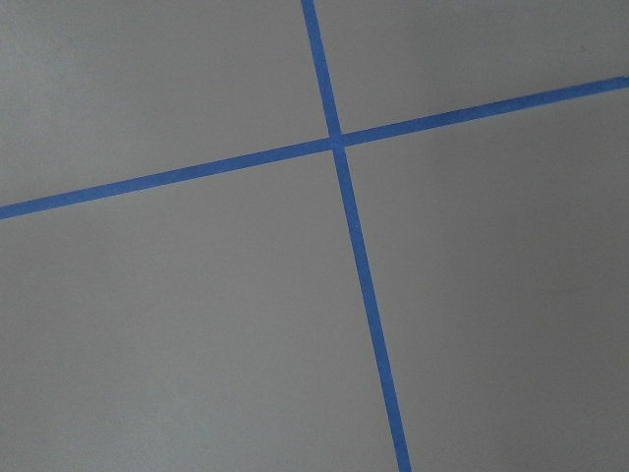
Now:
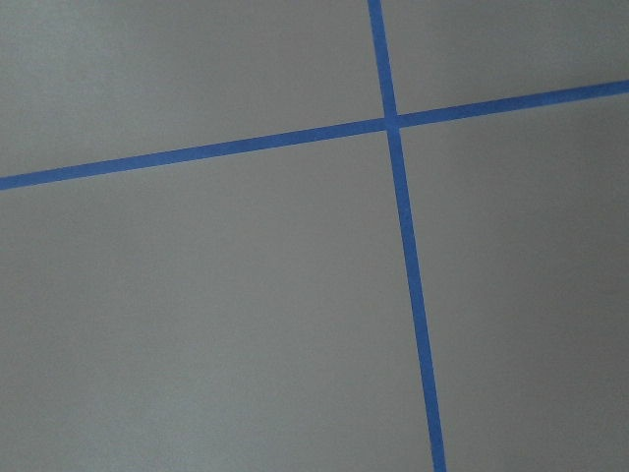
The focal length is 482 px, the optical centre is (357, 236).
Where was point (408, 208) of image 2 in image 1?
[357, 224]
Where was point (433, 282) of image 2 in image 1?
[387, 294]
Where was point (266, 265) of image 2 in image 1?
[223, 288]
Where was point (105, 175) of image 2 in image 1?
[55, 210]
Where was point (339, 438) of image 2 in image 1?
[306, 451]
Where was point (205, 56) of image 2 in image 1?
[148, 86]
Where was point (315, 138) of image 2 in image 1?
[263, 161]
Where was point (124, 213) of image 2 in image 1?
[76, 247]
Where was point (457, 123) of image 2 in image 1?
[399, 138]
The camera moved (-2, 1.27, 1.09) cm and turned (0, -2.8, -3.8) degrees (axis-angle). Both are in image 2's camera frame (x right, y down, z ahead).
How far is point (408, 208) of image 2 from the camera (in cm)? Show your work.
Same point in image 1: (357, 224)
Lens distortion: small
With the camera's turn undone = (357, 224) rotated by (0, 2.8, 3.8) degrees = (381, 225)
Parallax in x = 381 - 408 = -27 px
Pixels from centre = 381 - 357 = 24 px
Depth = (focal length * move right - pixels from centre * move ahead) / parallax = (482 * (-2) - 24 * 1.09) / (-27) = (-964 - 26.16) / (-27) = -990.16 / (-27) = 36.7 cm
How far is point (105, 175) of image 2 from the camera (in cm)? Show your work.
Same point in image 1: (55, 210)
Lens distortion: small
With the camera's turn undone = (55, 210) rotated by (0, 2.8, 3.8) degrees = (89, 192)
Parallax in y = 192 - 175 = 17 px
Pixels from centre = 192 - 236 = -44 px
Depth = (focal length * move down - pixels from centre * move ahead) / parallax = (482 * 1.27 - (-44) * 1.09) / 17 = (612.14 - (-47.96)) / 17 = 660.1 / 17 = 38.8 cm
